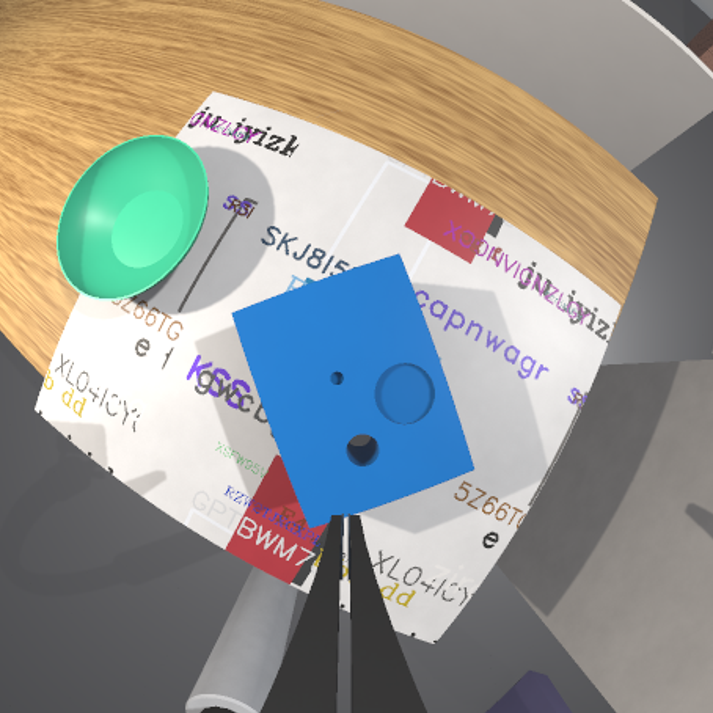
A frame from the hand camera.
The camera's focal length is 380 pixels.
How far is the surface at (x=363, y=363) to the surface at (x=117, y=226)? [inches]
about 10.2 inches
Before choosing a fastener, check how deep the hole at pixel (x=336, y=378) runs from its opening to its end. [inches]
about 0.2 inches
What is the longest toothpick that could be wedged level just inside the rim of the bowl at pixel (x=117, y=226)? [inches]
about 5.7 inches
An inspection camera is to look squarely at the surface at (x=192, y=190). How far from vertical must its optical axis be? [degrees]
about 41 degrees
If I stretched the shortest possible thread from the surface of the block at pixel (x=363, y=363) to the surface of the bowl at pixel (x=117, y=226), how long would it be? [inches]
about 2.6 inches
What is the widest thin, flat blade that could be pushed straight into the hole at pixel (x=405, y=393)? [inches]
about 1.4 inches
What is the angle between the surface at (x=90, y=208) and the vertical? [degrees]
about 44 degrees
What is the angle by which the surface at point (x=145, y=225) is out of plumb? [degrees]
about 90 degrees
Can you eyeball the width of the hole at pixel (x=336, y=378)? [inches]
about 0.3 inches
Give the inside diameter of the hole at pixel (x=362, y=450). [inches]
about 0.8 inches
